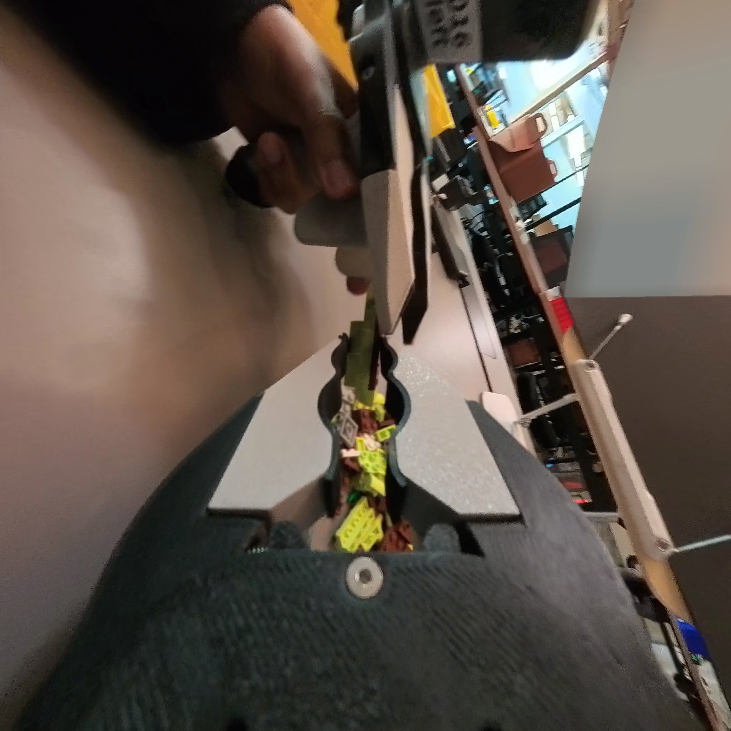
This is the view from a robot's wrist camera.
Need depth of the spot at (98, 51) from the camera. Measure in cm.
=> 14.9 cm
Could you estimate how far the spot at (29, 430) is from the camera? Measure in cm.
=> 10.1 cm
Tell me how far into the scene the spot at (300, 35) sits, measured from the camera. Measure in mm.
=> 142 mm
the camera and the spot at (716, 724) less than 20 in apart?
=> no
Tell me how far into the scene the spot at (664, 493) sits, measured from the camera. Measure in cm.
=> 31.9 cm
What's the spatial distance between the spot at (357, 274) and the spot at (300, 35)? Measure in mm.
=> 111 mm
